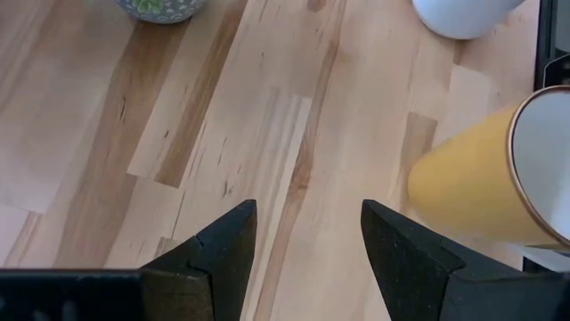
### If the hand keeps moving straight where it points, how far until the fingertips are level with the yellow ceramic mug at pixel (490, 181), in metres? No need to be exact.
0.06 m

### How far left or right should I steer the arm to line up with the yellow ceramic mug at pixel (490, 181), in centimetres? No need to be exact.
right: 11 cm

